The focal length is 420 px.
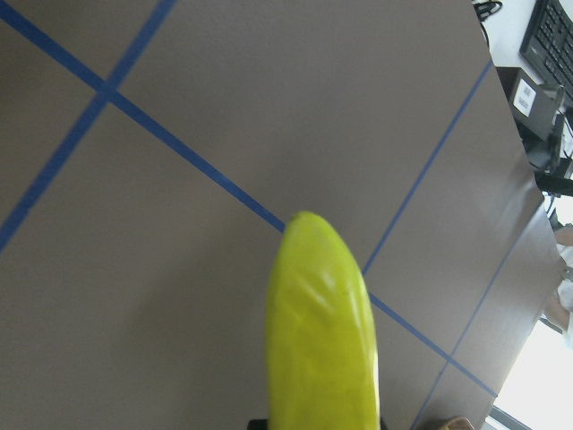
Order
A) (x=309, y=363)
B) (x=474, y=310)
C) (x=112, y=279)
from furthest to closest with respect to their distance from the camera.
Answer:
(x=474, y=310) > (x=112, y=279) > (x=309, y=363)

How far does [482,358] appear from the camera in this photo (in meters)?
0.95

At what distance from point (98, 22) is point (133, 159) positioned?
102 millimetres

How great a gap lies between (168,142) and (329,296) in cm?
26.3

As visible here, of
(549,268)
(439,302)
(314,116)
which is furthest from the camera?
(549,268)

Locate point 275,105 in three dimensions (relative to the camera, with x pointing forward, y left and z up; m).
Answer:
(0.410, 0.011, 0.110)

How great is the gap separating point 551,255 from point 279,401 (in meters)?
1.13

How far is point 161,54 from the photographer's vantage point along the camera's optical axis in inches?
13.01

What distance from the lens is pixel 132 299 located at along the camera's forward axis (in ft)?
1.23

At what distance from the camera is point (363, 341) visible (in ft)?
0.44

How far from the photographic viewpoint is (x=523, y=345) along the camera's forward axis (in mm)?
1105

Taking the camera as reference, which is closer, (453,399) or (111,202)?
(111,202)

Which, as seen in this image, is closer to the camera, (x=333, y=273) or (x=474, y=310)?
(x=333, y=273)

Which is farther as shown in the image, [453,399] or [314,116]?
[453,399]

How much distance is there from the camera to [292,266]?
0.474 ft

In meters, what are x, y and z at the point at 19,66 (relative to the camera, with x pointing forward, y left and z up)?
(0.277, 0.179, 0.100)

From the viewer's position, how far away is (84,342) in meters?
0.36

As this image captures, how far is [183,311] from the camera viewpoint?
1.358 feet

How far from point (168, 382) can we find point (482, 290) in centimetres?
66.2

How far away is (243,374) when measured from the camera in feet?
1.61

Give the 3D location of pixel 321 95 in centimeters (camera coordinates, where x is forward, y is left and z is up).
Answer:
(44.2, -3.8, 12.9)

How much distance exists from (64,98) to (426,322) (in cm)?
65.5

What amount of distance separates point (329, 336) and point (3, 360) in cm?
31.3
